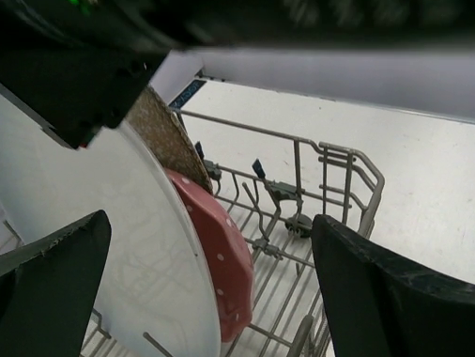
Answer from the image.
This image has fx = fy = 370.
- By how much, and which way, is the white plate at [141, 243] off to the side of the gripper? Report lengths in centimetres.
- I'd say 5.3 centimetres to the left.
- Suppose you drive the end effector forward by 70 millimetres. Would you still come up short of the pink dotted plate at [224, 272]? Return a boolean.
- False
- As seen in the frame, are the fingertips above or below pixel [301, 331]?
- In the frame, the fingertips are above pixel [301, 331].
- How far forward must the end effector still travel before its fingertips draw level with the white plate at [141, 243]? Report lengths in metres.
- 0.051 metres.
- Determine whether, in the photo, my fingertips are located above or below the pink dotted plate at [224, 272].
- In the photo, the fingertips are above the pink dotted plate at [224, 272].
